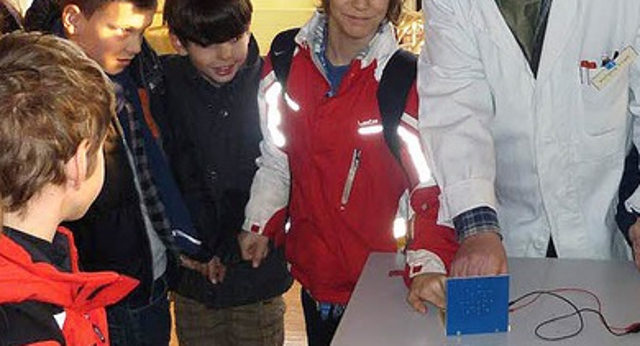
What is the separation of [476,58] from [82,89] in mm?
737

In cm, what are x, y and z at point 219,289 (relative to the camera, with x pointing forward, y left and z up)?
(246, 22, -26)

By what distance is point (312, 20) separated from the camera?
7.48 ft

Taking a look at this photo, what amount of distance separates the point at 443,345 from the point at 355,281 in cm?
50

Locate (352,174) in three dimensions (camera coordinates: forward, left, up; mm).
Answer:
(2184, -63, -3)

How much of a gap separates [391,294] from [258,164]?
0.59 meters

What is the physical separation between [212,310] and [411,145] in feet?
2.23

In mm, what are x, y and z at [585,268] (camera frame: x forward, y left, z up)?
(1990, -476, -171)

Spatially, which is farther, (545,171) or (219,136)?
(219,136)

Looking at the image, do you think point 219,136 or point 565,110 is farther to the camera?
point 219,136

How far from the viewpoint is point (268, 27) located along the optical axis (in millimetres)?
5330

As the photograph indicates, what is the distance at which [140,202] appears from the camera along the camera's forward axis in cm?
229

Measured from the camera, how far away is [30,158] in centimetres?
156

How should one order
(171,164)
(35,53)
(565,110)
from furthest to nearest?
(171,164), (565,110), (35,53)

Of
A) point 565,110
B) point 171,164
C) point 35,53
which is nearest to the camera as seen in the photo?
point 35,53

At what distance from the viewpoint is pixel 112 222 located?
2247mm

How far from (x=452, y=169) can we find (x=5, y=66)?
78 centimetres

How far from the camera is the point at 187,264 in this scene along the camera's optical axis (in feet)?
8.12

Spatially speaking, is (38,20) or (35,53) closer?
(35,53)

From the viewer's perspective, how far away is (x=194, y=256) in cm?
244

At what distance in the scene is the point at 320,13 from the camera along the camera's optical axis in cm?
229

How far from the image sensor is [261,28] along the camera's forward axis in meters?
5.33

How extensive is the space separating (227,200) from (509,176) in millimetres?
678
